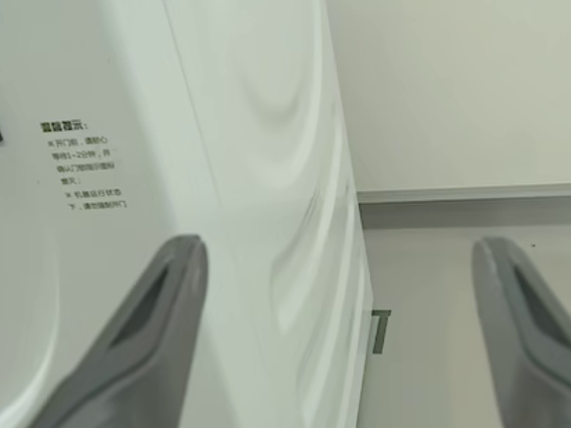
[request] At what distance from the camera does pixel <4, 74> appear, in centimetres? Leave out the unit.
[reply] 29.0
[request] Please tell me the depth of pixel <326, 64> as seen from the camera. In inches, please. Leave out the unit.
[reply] 26.2
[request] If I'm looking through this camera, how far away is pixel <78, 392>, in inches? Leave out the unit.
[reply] 3.1
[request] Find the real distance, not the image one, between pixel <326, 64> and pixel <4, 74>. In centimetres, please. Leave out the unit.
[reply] 41.5
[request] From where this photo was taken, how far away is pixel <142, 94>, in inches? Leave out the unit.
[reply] 11.4
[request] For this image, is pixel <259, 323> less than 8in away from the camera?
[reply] no
